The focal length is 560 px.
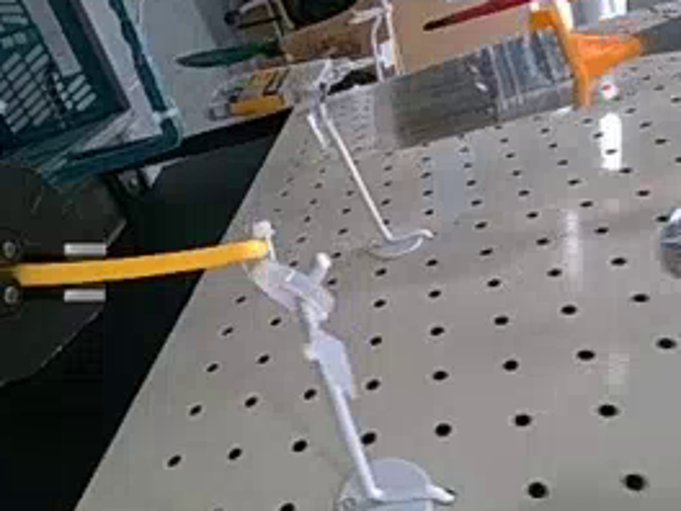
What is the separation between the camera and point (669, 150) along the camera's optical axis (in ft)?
1.11

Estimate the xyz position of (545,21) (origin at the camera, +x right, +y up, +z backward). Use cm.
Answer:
(10.3, 11.7, -28.5)

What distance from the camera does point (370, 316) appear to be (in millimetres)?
285

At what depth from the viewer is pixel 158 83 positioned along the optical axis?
0.38m

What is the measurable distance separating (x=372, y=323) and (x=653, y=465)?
13.6cm

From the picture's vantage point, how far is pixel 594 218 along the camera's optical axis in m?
0.30

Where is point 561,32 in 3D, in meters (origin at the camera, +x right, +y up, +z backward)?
(0.104, 0.106, -0.269)

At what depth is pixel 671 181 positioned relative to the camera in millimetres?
308

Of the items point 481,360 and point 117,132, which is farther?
point 117,132

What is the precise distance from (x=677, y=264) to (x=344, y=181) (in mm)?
249

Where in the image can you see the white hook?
[341,393]

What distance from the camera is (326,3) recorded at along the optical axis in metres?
3.08

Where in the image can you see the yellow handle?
(161,269)

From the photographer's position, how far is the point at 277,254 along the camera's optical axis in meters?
0.37

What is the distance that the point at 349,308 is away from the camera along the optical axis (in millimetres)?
295

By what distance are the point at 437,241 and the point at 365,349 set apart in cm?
9.2

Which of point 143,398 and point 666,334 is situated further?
point 143,398

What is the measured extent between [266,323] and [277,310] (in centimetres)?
1.1

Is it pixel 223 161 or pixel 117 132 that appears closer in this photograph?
pixel 117 132
